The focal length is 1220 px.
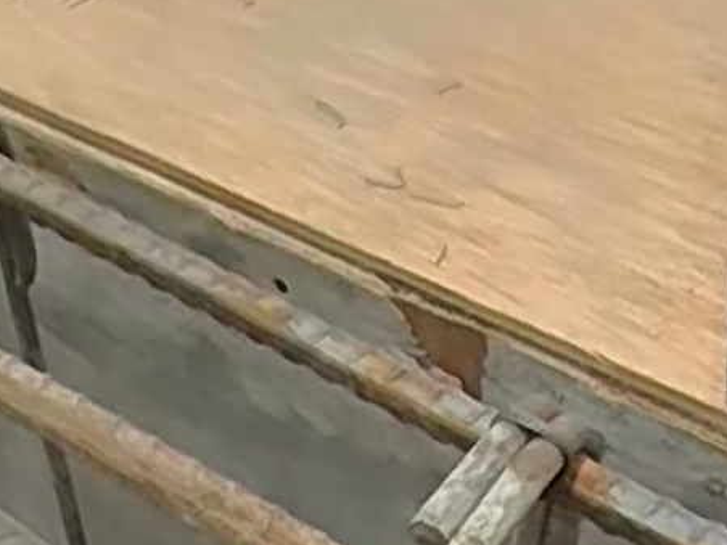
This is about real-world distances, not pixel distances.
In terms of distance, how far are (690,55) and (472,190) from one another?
0.380ft

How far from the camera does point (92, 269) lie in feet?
1.36

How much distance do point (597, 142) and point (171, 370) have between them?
16.0cm

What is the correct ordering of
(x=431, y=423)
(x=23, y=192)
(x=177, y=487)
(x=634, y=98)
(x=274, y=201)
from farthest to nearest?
1. (x=634, y=98)
2. (x=274, y=201)
3. (x=23, y=192)
4. (x=431, y=423)
5. (x=177, y=487)

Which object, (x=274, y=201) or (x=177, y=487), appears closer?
(x=177, y=487)

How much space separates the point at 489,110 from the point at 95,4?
0.16 meters

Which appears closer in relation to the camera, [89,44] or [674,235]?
[674,235]

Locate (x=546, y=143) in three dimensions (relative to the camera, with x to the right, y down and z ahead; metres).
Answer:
(0.055, -0.039, 0.370)

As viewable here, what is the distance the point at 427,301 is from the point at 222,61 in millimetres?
131

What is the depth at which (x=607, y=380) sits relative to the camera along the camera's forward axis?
0.30m

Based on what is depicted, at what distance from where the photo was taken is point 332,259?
0.34m

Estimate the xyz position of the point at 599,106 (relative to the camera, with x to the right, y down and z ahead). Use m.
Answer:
(0.074, -0.052, 0.387)

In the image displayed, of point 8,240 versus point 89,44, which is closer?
point 8,240

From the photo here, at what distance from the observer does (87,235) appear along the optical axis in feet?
0.98

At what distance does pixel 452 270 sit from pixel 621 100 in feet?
0.34

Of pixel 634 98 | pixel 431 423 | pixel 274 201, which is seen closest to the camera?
pixel 431 423

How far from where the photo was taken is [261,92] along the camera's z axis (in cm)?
39.2

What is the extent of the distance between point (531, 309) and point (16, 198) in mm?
134

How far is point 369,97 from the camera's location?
393 millimetres

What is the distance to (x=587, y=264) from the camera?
12.77 inches

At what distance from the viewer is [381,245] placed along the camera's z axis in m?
0.33

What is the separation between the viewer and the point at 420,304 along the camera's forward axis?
0.32 metres

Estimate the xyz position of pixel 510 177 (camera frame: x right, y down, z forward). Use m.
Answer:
(0.043, -0.028, 0.356)
